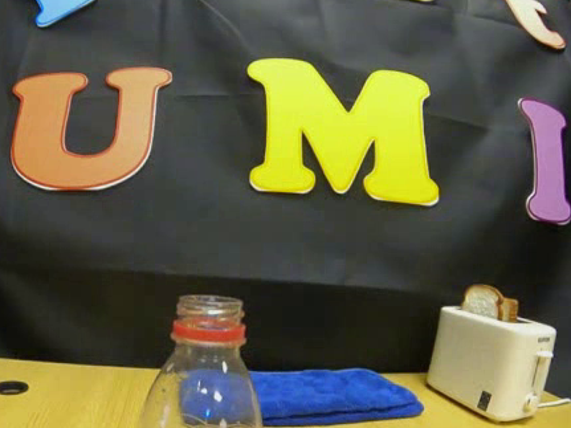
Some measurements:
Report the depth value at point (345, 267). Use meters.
Roughly 0.695 m.

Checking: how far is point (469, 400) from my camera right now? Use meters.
0.566 m.

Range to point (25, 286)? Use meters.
About 0.600 m.

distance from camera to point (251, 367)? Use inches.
Maybe 25.4 in.

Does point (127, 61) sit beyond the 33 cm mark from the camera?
Yep

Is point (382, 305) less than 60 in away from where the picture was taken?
Yep

